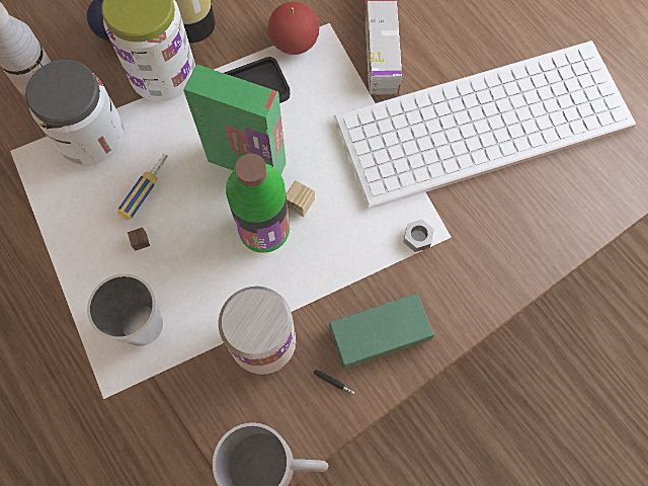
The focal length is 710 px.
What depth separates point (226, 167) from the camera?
2.895 ft

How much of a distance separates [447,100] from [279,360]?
0.39 m

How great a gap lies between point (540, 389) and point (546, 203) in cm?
71.6

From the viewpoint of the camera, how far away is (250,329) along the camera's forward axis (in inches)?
27.87

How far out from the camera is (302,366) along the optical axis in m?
0.81

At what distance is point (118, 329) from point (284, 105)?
13.54 inches

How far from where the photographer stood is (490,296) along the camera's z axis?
2.737ft

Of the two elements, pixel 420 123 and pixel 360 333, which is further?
pixel 420 123

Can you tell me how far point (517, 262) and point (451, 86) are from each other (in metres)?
0.24

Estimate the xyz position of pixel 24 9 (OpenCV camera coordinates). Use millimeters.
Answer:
(-400, -312, 961)

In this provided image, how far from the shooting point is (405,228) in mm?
860

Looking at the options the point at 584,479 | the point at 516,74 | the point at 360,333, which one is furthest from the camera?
the point at 584,479

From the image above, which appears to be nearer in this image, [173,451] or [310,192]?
[310,192]

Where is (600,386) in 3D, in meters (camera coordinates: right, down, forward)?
(0.574, 0.297, 1.473)

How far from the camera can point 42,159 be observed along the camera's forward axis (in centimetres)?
88.9

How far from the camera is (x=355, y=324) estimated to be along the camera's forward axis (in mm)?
793

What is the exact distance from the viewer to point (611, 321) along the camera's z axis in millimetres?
1518
